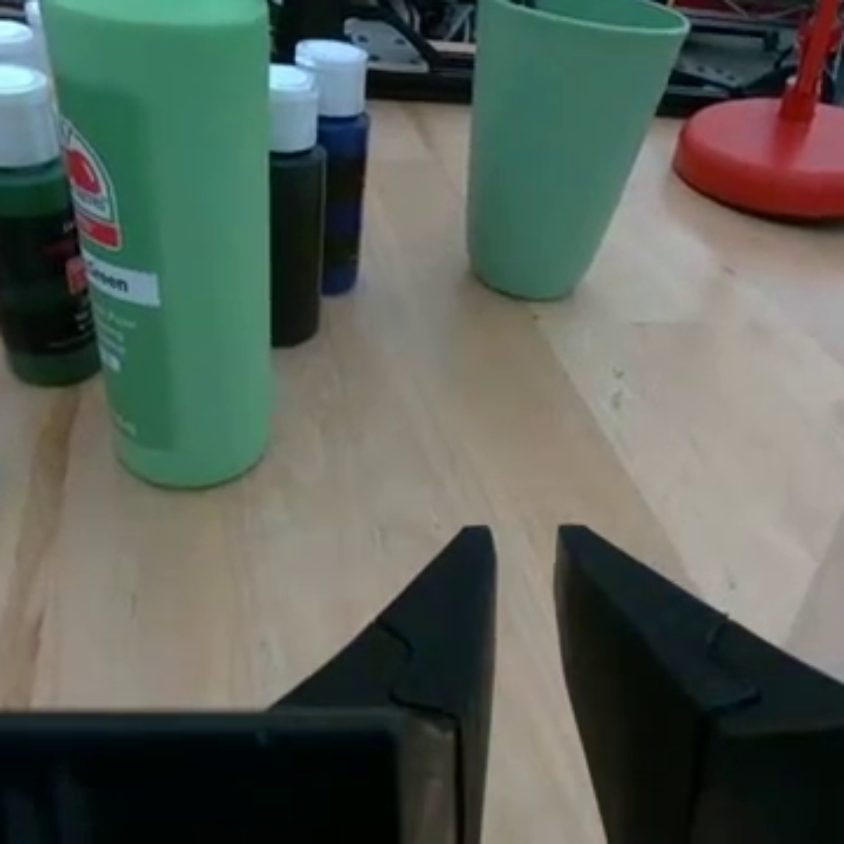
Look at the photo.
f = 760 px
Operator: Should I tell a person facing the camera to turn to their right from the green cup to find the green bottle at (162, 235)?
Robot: yes
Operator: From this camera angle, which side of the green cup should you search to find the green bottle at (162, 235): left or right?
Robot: left
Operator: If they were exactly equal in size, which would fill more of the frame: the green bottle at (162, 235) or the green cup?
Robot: the green bottle
